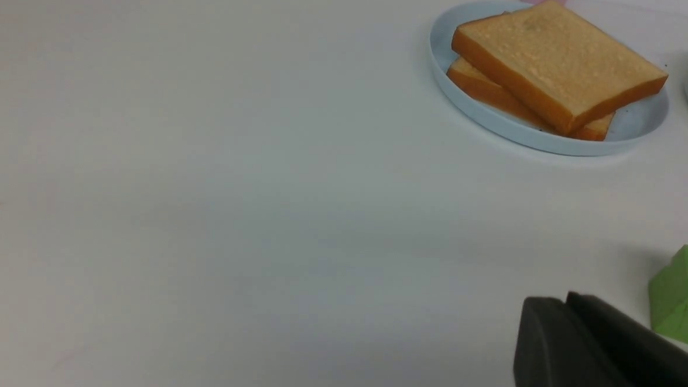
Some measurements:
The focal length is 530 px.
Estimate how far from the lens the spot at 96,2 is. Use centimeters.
The camera is separated from the spot at 96,2 by 39.6 cm.
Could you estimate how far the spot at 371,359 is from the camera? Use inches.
The depth of the spot at 371,359 is 9.0 in.
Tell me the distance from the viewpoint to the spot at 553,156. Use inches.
From where the picture was taken, the spot at 553,156 is about 13.8 in away.
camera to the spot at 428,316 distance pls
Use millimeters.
The camera sees the spot at 428,316 at a depth of 249 mm.
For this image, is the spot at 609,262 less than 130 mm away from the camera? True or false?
False
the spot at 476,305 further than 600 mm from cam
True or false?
False
